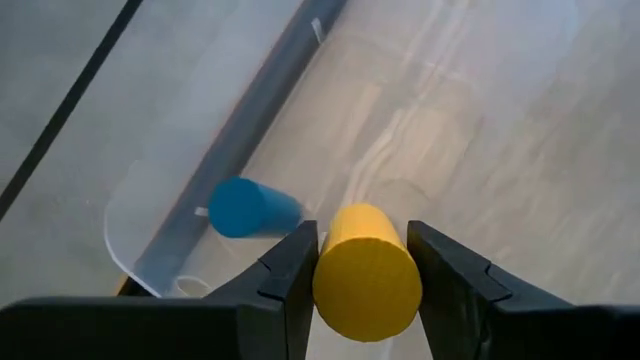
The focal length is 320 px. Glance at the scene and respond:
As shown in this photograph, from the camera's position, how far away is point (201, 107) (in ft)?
0.718

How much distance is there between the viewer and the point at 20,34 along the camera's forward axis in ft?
4.794

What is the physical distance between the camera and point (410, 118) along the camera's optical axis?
0.213 meters

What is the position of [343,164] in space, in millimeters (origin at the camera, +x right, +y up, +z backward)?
(14, 13, -216)

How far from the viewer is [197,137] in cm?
21.3

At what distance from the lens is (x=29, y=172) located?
4.326 feet

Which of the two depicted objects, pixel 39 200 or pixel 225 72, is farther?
pixel 39 200

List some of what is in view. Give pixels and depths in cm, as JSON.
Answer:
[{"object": "blue cylinder block", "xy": [248, 206], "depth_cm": 15.5}, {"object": "yellow cylinder block", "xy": [367, 272], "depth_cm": 8.1}]

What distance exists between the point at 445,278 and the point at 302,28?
19.3 centimetres

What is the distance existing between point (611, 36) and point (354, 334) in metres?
0.246

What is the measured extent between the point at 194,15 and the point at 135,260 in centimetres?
137.9

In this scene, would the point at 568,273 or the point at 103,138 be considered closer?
the point at 568,273

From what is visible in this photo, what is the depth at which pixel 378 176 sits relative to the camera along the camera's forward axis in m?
0.211

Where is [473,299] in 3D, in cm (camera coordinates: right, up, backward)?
(2.9, -2.2, -6.2)

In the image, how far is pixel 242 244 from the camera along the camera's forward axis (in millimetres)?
218

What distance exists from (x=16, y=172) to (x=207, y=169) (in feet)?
5.380

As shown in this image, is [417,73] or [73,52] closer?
[417,73]

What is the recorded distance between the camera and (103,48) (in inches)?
53.56
